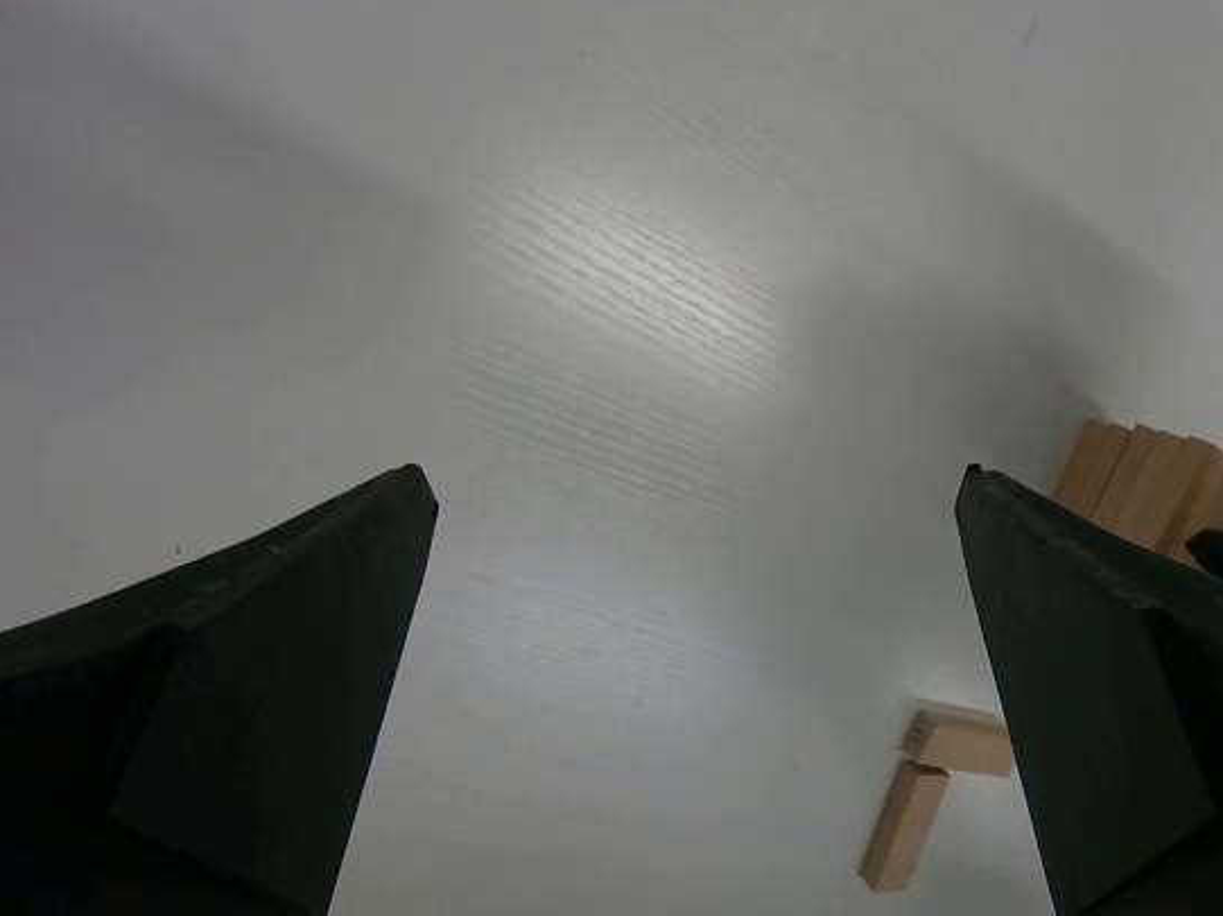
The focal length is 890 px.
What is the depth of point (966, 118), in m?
0.402
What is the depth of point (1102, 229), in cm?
45.4
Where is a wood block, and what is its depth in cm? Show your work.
Location: (943, 740)
Edges: (956, 770), (964, 717)
Size in the image = √((964 − 956)² + (770 − 717)²) = 54 px
True size ≈ 3.1 cm
Distance = focal length × true size ÷ size in the image = 890 × 3.1 ÷ 54 = 51.1 cm
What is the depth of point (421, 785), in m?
0.370
